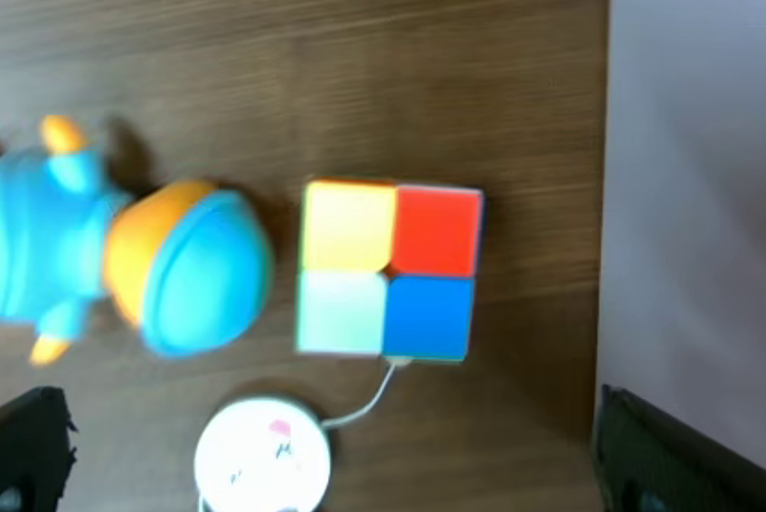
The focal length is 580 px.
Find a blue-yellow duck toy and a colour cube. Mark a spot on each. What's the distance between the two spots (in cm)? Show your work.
Blue-yellow duck toy: pixel (40, 241), depth: about 16.8 cm
Colour cube: pixel (391, 234), depth: about 16.3 cm
Difference in the image plane: about 10.1 cm
Depth difference = 16.8 - 16.3 = 0.5 cm
Total distance = sqrt(difference in the image plane^2 + depth difference^2) = sqrt(10.1^2 + 0.5^2) = 10.1 cm
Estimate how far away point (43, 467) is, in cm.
8.7
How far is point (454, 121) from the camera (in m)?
0.211
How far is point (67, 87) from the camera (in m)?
0.205
